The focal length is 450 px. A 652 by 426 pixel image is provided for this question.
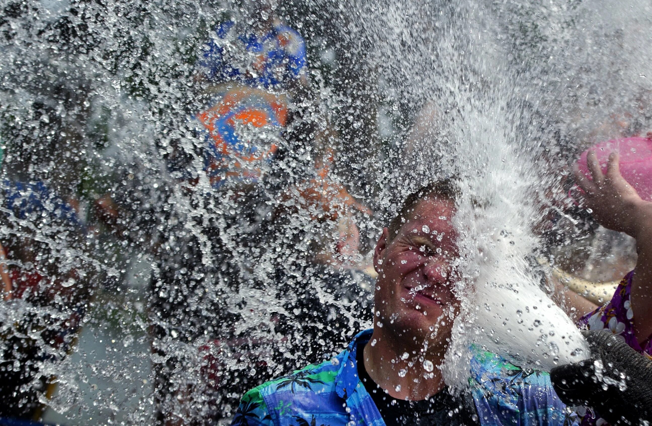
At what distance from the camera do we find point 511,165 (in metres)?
2.54

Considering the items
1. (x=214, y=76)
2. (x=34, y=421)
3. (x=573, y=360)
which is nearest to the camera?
(x=573, y=360)

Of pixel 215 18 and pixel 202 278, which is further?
pixel 215 18

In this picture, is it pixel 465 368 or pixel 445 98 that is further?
pixel 445 98

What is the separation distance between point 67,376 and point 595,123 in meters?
3.64

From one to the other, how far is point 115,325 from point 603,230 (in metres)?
2.89

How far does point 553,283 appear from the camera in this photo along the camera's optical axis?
8.43 feet

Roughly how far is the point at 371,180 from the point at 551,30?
203 cm

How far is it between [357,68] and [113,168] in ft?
6.79

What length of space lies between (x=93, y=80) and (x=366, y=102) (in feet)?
6.56

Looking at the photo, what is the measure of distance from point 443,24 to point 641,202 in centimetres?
273

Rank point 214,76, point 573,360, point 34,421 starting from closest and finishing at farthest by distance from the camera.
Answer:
point 573,360
point 34,421
point 214,76

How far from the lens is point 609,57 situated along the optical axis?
3416 millimetres

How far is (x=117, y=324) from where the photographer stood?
268cm

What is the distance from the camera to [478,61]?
3.58 m

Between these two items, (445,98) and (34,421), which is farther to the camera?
(445,98)

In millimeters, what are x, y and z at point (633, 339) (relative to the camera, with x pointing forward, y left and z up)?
(1550, -1064, -438)

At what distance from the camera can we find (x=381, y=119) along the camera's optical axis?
3596 millimetres

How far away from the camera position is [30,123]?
2.87 meters

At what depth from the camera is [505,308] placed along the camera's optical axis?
186 centimetres

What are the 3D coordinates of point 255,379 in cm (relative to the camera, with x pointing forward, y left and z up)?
(242, 38, -90)

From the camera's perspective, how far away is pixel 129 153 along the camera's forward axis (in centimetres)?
291

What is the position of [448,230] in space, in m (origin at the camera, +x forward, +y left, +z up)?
(1.85, -0.51, -0.07)
